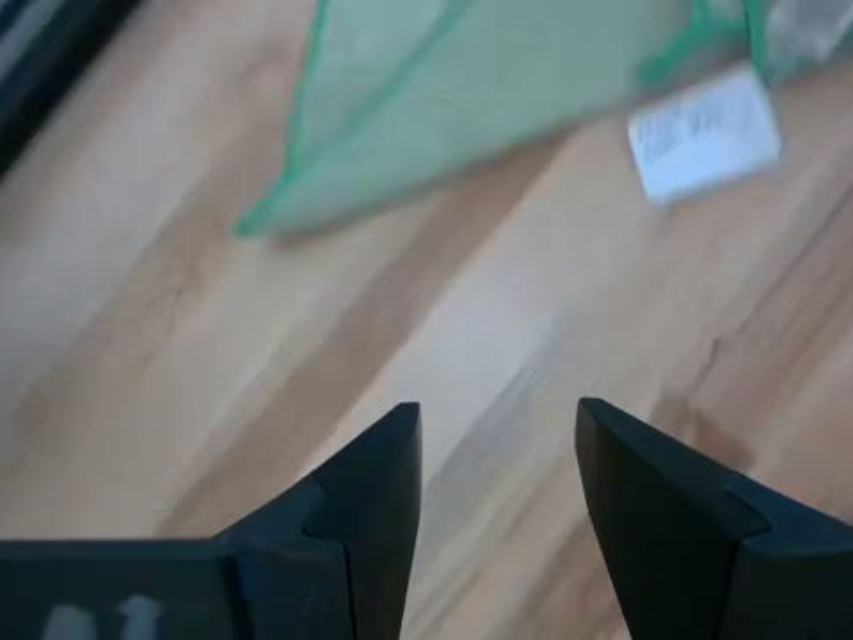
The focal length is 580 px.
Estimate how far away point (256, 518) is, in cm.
6.4
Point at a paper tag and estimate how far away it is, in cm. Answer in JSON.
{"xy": [708, 134], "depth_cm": 22.8}
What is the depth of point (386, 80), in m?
0.262
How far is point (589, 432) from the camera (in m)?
0.097
